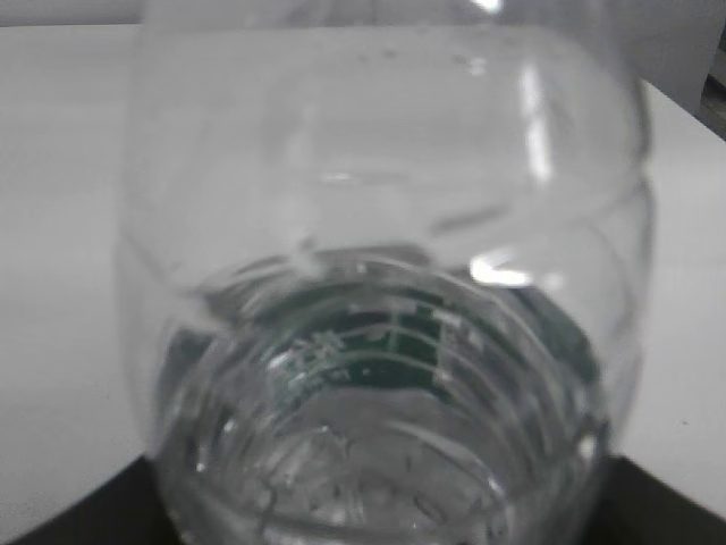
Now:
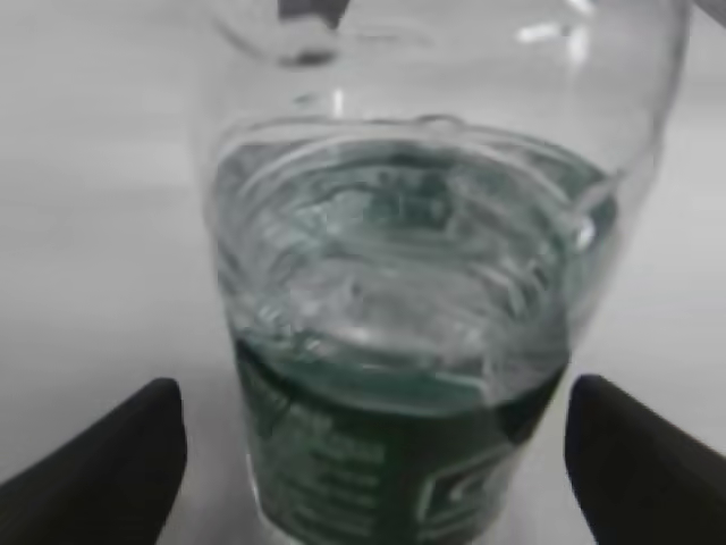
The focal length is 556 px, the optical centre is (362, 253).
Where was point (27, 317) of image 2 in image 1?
out of view
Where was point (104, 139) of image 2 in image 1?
out of view
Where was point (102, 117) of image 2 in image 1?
out of view
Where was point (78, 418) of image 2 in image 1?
out of view
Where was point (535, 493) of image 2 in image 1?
out of view
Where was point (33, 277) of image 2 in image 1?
out of view
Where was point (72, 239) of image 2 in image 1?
out of view
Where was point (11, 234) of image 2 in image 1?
out of view
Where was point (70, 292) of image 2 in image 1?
out of view
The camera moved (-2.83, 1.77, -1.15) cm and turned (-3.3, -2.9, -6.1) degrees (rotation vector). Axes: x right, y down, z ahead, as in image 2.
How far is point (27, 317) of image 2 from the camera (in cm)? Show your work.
Same point in image 1: out of view, so can't triangulate
Depth ~ 18.1 cm
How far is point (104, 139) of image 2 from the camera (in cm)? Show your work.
Same point in image 1: out of view, so can't triangulate
Depth ~ 27.0 cm
